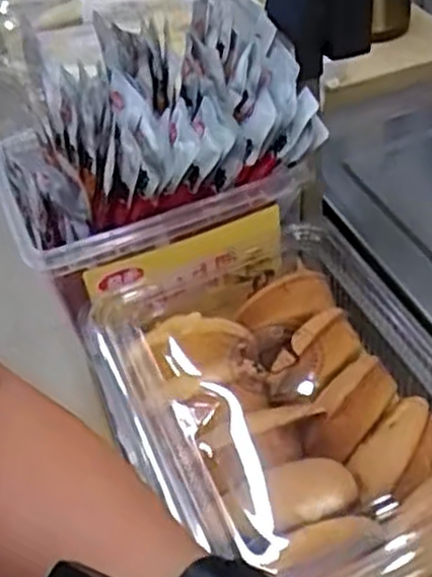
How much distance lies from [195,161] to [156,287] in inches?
3.44

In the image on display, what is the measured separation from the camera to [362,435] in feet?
1.477

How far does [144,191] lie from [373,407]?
0.625 feet

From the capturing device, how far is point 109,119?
53.6cm

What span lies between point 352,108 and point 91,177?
1.466ft

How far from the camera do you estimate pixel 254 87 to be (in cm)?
52.2

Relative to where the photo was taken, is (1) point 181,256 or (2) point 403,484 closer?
(2) point 403,484

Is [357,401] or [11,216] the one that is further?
[11,216]

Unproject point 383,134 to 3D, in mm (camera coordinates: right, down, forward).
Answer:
(187, -171, 861)

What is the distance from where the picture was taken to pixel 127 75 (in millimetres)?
528

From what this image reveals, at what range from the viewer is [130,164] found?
47.9 centimetres

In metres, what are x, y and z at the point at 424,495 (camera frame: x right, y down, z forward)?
(0.103, 0.101, 0.393)

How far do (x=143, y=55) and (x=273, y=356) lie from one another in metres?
0.227

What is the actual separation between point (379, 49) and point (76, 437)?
674 mm

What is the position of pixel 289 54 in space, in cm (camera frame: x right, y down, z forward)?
(5.2, -16.7, 55.2)

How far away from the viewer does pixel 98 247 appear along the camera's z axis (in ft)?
1.622

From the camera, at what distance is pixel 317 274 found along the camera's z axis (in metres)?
0.518

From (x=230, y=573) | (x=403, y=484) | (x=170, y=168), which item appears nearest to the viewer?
(x=230, y=573)

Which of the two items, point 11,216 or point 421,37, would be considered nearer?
point 11,216

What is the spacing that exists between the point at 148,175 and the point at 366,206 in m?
0.293

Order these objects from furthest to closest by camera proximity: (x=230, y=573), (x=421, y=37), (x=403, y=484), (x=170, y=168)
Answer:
(x=421, y=37), (x=170, y=168), (x=403, y=484), (x=230, y=573)

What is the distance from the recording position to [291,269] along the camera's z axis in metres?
0.524

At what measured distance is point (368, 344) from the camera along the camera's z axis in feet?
1.624
